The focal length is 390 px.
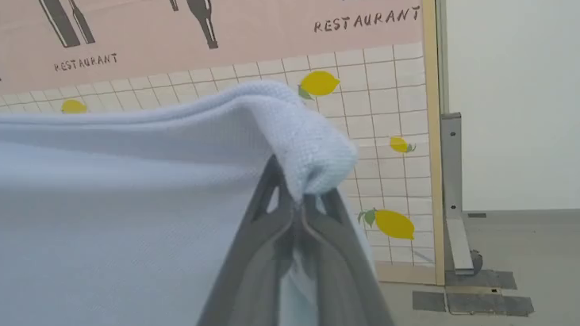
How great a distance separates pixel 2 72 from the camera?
0.895m

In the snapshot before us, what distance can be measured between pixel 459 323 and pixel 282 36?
0.702 m

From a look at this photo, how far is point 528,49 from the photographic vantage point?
2.518ft

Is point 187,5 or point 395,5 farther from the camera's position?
point 187,5

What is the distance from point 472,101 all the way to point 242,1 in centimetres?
54.5

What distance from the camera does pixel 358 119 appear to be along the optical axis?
75.1 cm

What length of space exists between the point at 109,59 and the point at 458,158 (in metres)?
0.810

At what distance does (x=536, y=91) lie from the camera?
81.5 cm

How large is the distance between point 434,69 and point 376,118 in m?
0.137

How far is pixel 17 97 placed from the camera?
932 mm

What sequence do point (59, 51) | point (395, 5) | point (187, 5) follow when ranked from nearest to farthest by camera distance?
1. point (395, 5)
2. point (187, 5)
3. point (59, 51)

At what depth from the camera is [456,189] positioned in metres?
0.978

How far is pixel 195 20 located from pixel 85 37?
0.261 m

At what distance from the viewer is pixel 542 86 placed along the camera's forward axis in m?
0.804

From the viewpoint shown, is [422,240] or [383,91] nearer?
[383,91]

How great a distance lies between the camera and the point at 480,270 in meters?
0.953

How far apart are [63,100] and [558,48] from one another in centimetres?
107.8

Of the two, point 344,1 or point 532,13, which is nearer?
point 344,1

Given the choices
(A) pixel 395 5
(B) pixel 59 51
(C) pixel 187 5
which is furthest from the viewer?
(B) pixel 59 51

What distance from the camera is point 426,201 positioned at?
0.828m

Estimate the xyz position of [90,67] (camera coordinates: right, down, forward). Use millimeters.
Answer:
(-432, -206, 826)

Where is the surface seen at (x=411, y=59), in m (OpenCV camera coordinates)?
(0.208, -0.177, 0.658)

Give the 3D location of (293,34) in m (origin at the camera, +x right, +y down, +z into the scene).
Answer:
(0.007, -0.229, 0.680)
